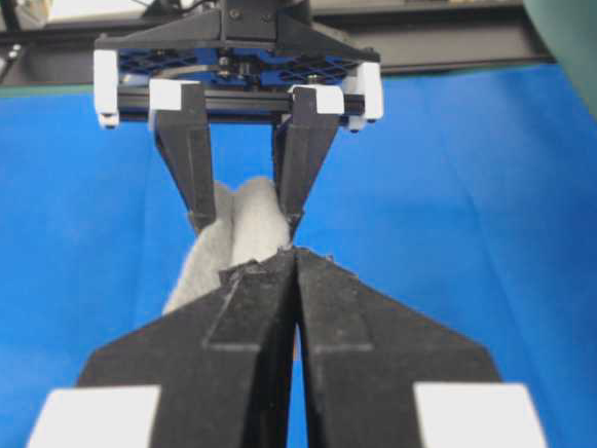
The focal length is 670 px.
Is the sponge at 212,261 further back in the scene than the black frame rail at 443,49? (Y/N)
N
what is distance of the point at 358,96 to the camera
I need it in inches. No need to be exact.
around 14 in
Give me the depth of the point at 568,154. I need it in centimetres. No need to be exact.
around 65 cm
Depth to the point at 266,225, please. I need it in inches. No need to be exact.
around 13 in
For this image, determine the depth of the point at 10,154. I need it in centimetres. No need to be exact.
around 66 cm
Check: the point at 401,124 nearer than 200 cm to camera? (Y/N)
Y
